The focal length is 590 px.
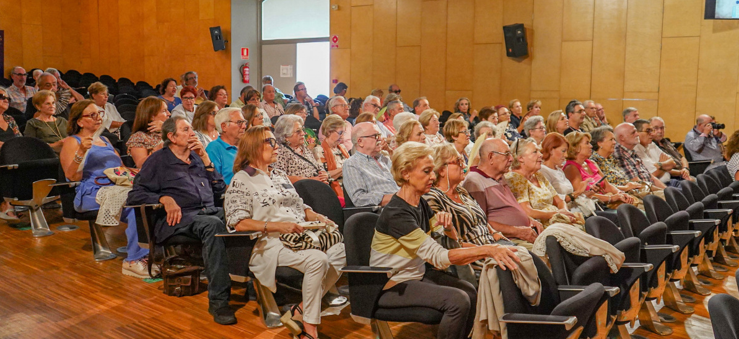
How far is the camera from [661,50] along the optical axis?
8.94m

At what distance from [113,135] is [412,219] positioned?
376 cm

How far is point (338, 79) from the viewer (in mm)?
11673

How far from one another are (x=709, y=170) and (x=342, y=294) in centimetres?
415

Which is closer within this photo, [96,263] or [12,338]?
[12,338]

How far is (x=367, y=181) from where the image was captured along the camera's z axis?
12.4 ft

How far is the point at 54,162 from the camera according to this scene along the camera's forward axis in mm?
4841

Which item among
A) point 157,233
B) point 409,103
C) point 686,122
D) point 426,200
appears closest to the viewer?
point 426,200

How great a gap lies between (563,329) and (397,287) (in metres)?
0.71

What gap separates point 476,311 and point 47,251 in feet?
11.1

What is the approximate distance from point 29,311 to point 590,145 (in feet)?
12.8

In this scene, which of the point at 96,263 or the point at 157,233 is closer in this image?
the point at 157,233

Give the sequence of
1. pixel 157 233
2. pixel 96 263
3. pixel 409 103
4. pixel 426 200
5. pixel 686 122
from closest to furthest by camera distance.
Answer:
pixel 426 200 < pixel 157 233 < pixel 96 263 < pixel 686 122 < pixel 409 103

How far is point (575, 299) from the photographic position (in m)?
2.04

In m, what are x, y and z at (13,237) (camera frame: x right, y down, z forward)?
(-2.83, 0.54, 4.65)

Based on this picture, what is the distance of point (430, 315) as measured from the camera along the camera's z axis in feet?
7.81

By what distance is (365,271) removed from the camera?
241 cm

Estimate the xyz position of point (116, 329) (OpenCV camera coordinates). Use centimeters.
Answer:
(-129, 81, 298)

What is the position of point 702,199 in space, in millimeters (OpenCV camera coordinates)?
(2638, 235, 4631)

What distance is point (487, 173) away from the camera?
3.35 metres

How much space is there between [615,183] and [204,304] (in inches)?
140

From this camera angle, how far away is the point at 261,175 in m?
3.08

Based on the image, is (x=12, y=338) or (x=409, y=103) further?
(x=409, y=103)
